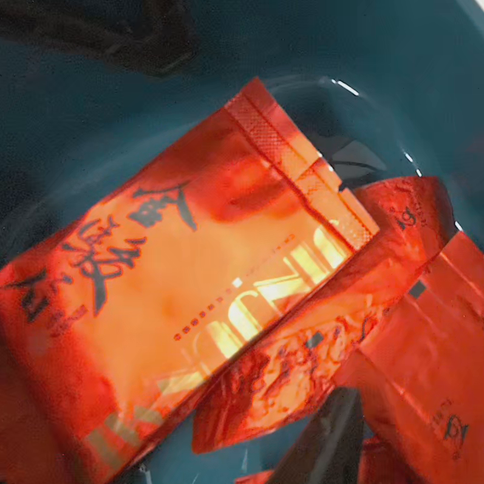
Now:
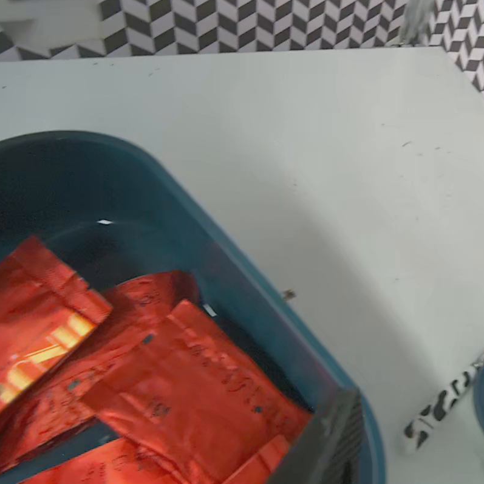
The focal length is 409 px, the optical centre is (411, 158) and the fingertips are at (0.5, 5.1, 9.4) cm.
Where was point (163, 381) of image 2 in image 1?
[449, 370]
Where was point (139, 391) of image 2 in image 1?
[418, 383]
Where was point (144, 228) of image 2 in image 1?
[373, 98]
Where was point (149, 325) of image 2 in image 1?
[413, 262]
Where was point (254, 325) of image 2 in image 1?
out of view
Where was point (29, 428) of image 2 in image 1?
[254, 397]
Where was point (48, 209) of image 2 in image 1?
[256, 44]
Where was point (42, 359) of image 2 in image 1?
[278, 295]
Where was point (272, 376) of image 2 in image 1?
out of view
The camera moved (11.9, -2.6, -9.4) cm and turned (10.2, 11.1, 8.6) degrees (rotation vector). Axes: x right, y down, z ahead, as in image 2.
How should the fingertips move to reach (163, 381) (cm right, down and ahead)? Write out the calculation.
Match in image 1: (449, 370)
Lens distortion: small
With the camera's turn undone = (449, 370) rotated by (-10.2, -11.1, -8.6) degrees = (410, 468)
Shift in x = 410 - 163 = 247 px
Pixels from centre = 410 - 411 = -1 px
Depth = (focal length * move right - pixels from centre * move ahead) / shift = (409 * 11.9 - (-1) * (-9.4)) / 247 = (4867.1 - 9.4) / 247 = 4857.7 / 247 = 19.7 cm
Right of the camera ~ -12.1 cm
Down from the camera ~ 10.1 cm
From the fingertips = (right, down, depth) - fingertips = (-12.1, 10.1, 19.7) - (0.5, 5.1, 9.4) = (-12.6, 5.0, 10.3) cm
Between the fingers? no
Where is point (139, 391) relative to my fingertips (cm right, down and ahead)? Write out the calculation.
Match in image 1: (418, 383)
Lens distortion: small
With the camera's turn undone = (418, 383) rotated by (-10.2, -11.1, -8.6) degrees = (378, 494)
Shift in x = 378 - 139 = 239 px
Pixels from centre = 378 - 411 = -33 px
Depth = (focal length * move right - pixels from centre * move ahead) / shift = (409 * 11.9 - (-33) * (-9.4)) / 239 = (4867.1 - 310.2) / 239 = 4556.9 / 239 = 19.1 cm
Right of the camera ~ -12.9 cm
Down from the camera ~ 10.2 cm
From the fingertips = (right, down, depth) - fingertips = (-12.9, 10.2, 19.1) - (0.5, 5.1, 9.4) = (-13.4, 5.1, 9.7) cm
Between the fingers? no
